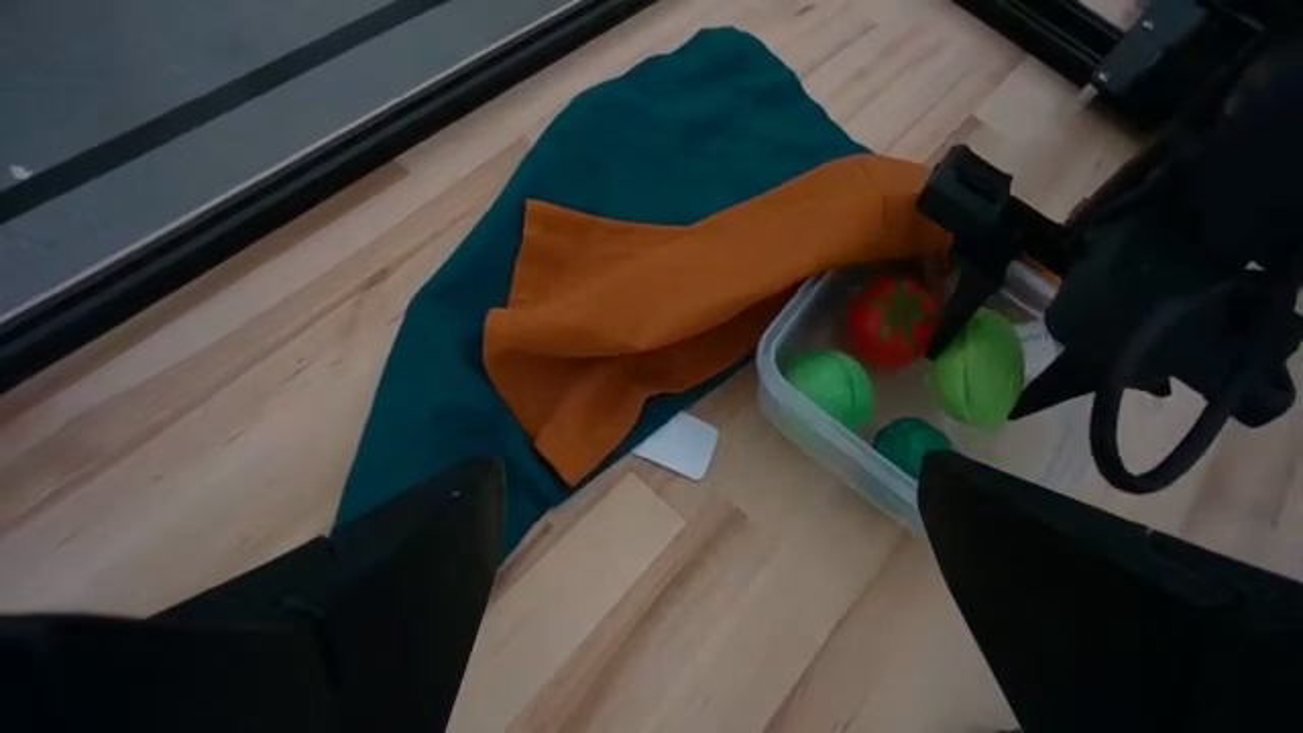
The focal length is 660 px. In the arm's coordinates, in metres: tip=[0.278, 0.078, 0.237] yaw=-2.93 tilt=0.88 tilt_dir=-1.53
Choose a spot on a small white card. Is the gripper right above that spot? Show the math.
Small white card: at (681, 444)
Going straight down, the gripper lands at: (577, 657)
Error right in the image: about 0.052 m
Error up in the image: about 0.112 m
Image right, in the arm's axes = (cos(yaw), sin(yaw)) = (cos(-2.93), sin(-2.93)) = (-0.978, -0.210)
Image up, in the arm's axes = (-sin(yaw), cos(yaw)) = (0.210, -0.978)
Move = error right * image right + error up * image up = 0.052 * (-0.978, -0.210) + 0.112 * (0.210, -0.978) = (-0.027, -0.120) m
New position = tip + move = (0.278, 0.078) + (-0.027, -0.120) = (0.251, -0.042) m
Length of the move = sqrt((-0.027)^2 + (-0.120)^2) = 0.123 m
Lined up (within 0.02 m)? 0.123 >= 0.02, so no
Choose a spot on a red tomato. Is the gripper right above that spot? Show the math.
Red tomato: at (892, 314)
Going straight down, the gripper lands at: (577, 657)
Error right in the image: about 0.164 m
Error up in the image: about 0.179 m
Image right, in the arm's axes = (cos(yaw), sin(yaw)) = (cos(-2.93), sin(-2.93)) = (-0.978, -0.210)
Image up, in the arm's axes = (-sin(yaw), cos(yaw)) = (0.210, -0.978)
Move = error right * image right + error up * image up = 0.164 * (-0.978, -0.210) + 0.179 * (0.210, -0.978) = (-0.123, -0.210) m
New position = tip + move = (0.278, 0.078) + (-0.123, -0.210) = (0.155, -0.132) m
Length of the move = sqrt((-0.123)^2 + (-0.210)^2) = 0.243 m
Lined up (within 0.02 m)? 0.243 >= 0.02, so no
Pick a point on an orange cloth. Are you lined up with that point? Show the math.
Orange cloth: at (644, 304)
Going straight down, the gripper lands at: (577, 657)
Error right in the image: about 0.022 m
Error up in the image: about 0.174 m
Image right, in the arm's axes = (cos(yaw), sin(yaw)) = (cos(-2.93), sin(-2.93)) = (-0.978, -0.210)
Image up, in the arm's axes = (-sin(yaw), cos(yaw)) = (0.210, -0.978)
Move = error right * image right + error up * image up = 0.022 * (-0.978, -0.210) + 0.174 * (0.210, -0.978) = (0.015, -0.175) m
New position = tip + move = (0.278, 0.078) + (0.015, -0.175) = (0.293, -0.097) m
Length of the move = sqrt(0.015^2 + (-0.175)^2) = 0.176 m
Lined up (within 0.02 m)? 0.176 >= 0.02, so no
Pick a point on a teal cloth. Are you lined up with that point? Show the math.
Teal cloth: at (685, 135)
Going straight down, the gripper lands at: (577, 657)
Error right in the image: about 0.054 m
Error up in the image: about 0.341 m
Image right, in the arm's axes = (cos(yaw), sin(yaw)) = (cos(-2.93), sin(-2.93)) = (-0.978, -0.210)
Image up, in the arm's axes = (-sin(yaw), cos(yaw)) = (0.210, -0.978)
Move = error right * image right + error up * image up = 0.054 * (-0.978, -0.210) + 0.341 * (0.210, -0.978) = (0.019, -0.345) m
New position = tip + move = (0.278, 0.078) + (0.019, -0.345) = (0.297, -0.267) m
Length of the move = sqrt(0.019^2 + (-0.345)^2) = 0.346 m
Lined up (within 0.02 m)? 0.346 >= 0.02, so no
